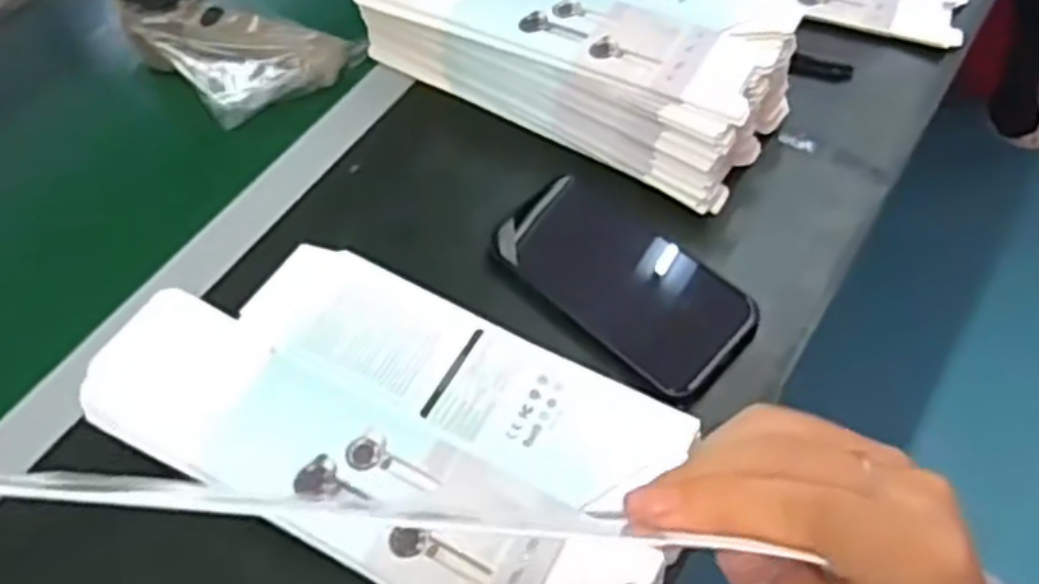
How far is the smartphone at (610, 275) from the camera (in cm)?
52.6
